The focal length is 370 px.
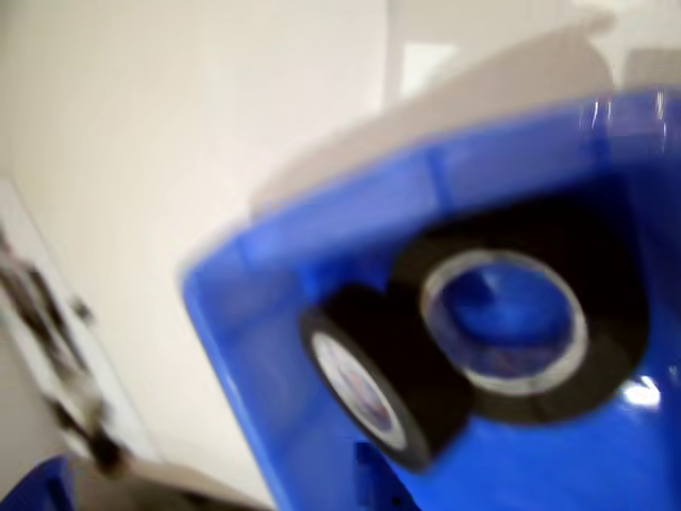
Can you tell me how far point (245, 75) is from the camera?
4.66 inches

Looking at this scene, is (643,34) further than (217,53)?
No

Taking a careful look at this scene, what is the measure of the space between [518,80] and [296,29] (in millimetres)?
62

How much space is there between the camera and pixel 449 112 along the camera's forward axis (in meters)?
0.092

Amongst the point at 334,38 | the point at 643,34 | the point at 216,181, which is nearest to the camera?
the point at 643,34

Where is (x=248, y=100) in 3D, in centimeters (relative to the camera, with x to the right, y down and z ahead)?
(-2.9, -5.2, 12.1)

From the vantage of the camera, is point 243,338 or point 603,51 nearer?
point 603,51

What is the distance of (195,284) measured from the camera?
0.102 m

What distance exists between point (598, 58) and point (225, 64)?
104 mm

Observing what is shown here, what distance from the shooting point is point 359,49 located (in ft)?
0.320

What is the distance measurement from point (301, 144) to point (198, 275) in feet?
0.168

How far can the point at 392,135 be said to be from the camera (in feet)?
0.334

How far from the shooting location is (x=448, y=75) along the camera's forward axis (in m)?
0.089

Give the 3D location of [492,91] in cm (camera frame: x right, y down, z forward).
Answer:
(3.6, -3.9, 8.6)

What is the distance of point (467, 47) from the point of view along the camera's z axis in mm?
85

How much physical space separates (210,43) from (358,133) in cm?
6.0

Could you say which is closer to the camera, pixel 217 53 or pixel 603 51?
pixel 603 51

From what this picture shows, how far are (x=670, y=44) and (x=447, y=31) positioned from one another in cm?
4.4

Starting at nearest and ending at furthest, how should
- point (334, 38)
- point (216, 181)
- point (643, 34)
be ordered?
point (643, 34) < point (334, 38) < point (216, 181)

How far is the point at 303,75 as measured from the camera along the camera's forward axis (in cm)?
10.8

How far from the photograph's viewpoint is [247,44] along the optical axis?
0.114m

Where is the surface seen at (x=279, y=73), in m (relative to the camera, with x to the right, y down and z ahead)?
(-0.018, -0.056, 0.112)

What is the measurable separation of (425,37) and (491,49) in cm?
1.6
